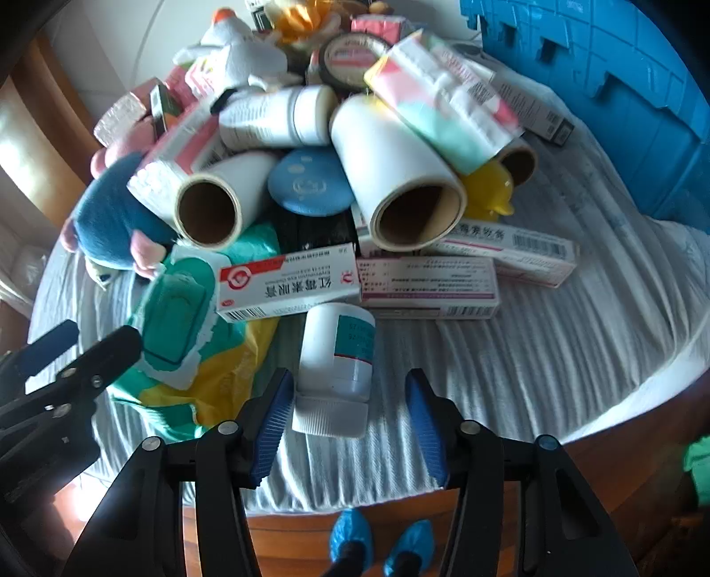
Query: Depth to the spot at [118, 321], please.
Result: 176mm.
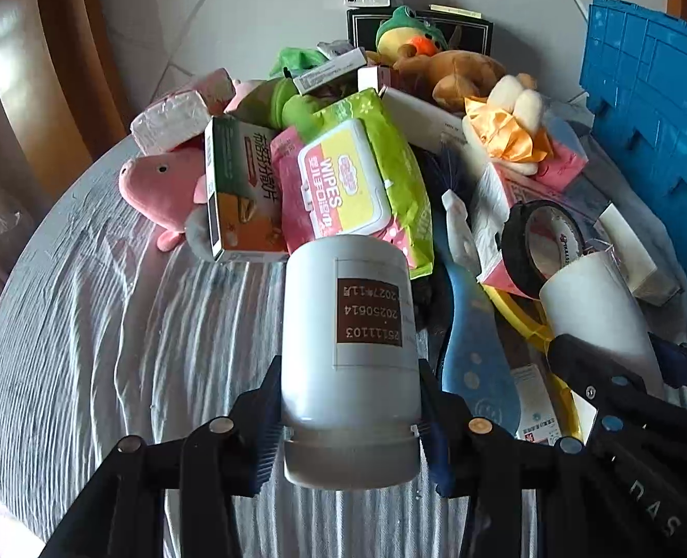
Query: Depth to the spot at [479, 481], please.
Result: 56mm.
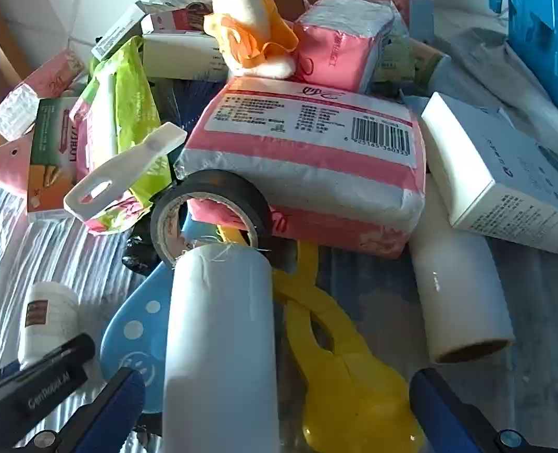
Query: Depth to the spot at [24, 351], please.
Result: 147mm.
